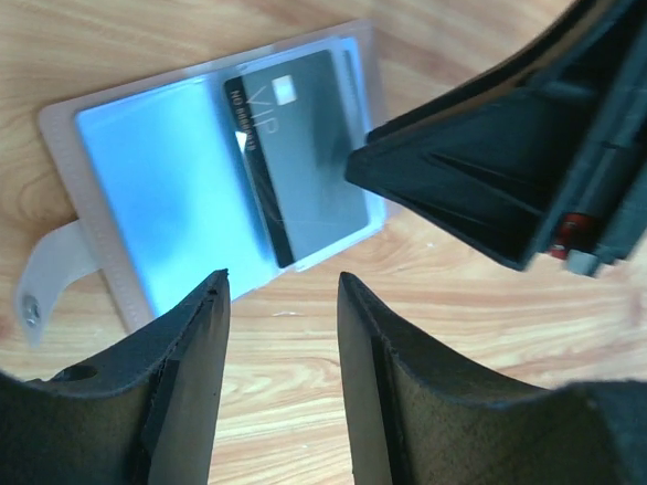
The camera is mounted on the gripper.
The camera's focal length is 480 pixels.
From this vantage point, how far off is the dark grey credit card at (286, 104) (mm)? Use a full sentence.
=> From where the picture was taken, the dark grey credit card at (286, 104) is about 200 millimeters away.
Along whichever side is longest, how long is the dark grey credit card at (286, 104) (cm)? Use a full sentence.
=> The physical length of the dark grey credit card at (286, 104) comes to roughly 8.5 centimeters.
